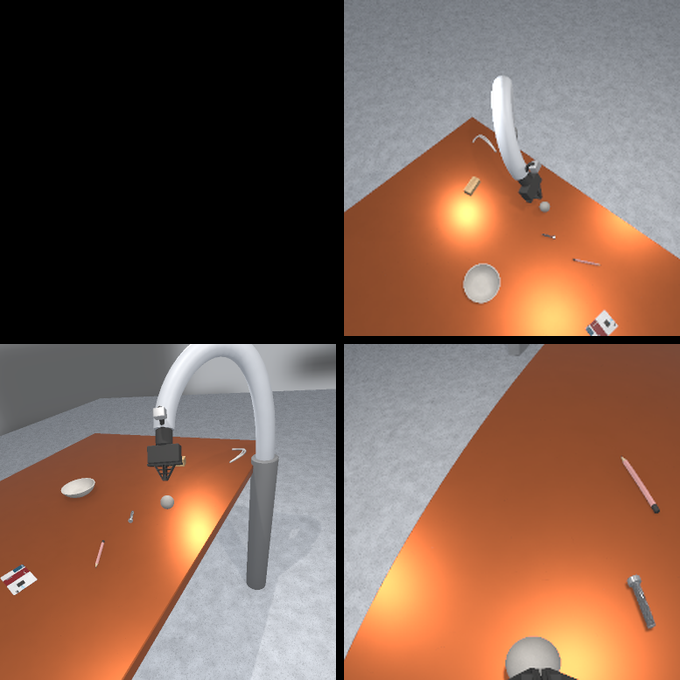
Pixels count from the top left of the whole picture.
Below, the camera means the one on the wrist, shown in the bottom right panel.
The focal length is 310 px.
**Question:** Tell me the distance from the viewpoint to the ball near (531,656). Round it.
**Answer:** 18 centimetres

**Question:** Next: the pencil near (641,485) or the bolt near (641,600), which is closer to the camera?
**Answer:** the bolt

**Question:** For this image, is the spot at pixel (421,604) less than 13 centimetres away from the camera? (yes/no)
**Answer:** no

